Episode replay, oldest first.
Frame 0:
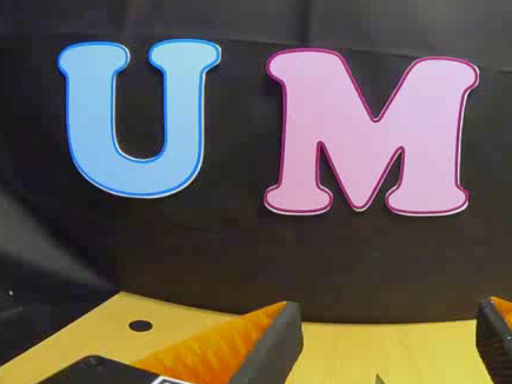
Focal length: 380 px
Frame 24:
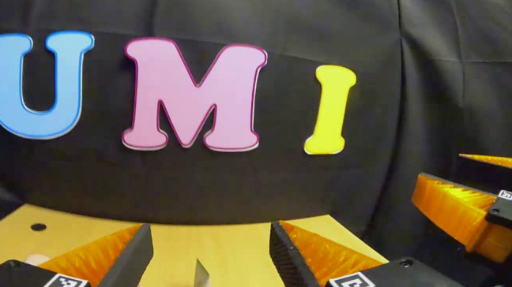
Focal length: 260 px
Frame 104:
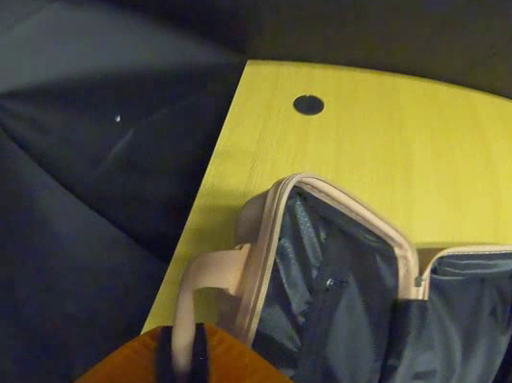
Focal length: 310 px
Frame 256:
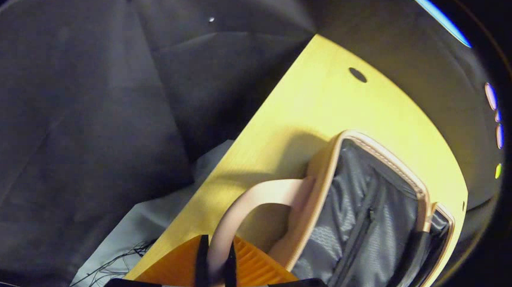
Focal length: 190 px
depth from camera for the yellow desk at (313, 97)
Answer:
Around 31.4 cm
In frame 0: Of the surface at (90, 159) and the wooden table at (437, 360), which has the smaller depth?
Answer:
The wooden table at (437, 360)
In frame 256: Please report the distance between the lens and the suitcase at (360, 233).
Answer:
Around 17.5 cm
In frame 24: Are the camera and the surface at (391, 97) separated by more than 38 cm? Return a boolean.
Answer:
True
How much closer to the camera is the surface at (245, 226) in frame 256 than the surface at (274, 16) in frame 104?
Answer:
27.7 cm
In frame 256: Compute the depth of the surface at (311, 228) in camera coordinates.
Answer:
Around 12.7 cm
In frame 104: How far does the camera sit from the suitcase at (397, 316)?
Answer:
Around 28.9 cm
